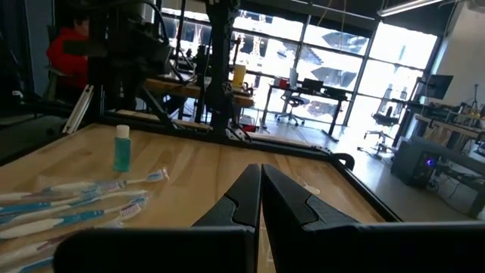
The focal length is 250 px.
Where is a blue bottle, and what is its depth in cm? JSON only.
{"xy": [122, 139], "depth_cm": 46.8}
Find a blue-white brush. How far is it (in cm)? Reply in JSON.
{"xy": [130, 208], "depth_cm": 37.3}
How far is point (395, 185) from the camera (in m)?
2.884
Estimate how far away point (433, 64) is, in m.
3.870
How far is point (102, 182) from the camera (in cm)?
43.2
